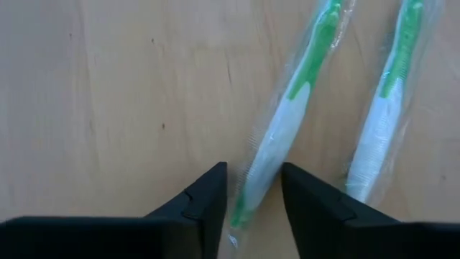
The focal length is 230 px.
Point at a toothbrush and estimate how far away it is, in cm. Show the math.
Pixel: (382, 119)
Opposite edges: (374, 95), (401, 104)
Span in the image = √((401 - 374)² + (104 - 95)²) = 28 px
Real span ≈ 1.3 cm
Distance from the camera = focal length · real span / span in the image = 230 · 1.3 / 28 = 10.7 cm
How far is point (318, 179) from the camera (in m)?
0.085
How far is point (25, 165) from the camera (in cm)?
11.9
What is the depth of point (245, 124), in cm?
11.1
